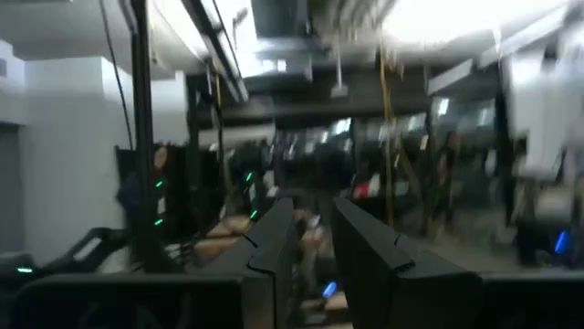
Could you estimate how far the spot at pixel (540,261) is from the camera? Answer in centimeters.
283.3 cm
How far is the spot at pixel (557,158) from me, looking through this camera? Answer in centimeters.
333.1 cm
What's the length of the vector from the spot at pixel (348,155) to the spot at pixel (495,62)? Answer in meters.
2.414 m
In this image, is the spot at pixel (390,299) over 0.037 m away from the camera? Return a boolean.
True
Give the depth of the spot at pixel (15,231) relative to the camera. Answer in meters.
3.465 m
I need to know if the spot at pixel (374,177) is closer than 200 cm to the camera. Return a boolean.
False
